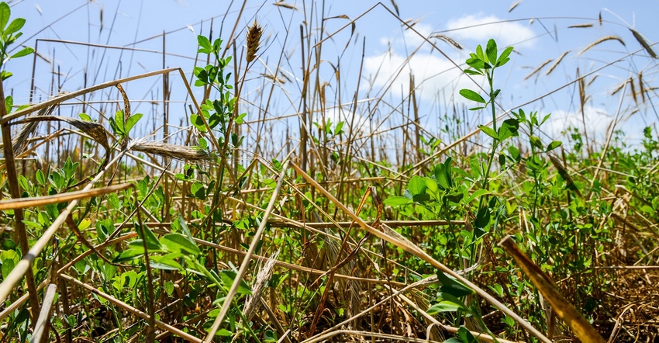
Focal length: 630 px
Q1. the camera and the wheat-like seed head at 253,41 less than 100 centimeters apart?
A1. yes

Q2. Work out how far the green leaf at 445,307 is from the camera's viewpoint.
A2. around 48.6 centimeters

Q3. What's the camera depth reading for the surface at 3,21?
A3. around 52.6 centimeters

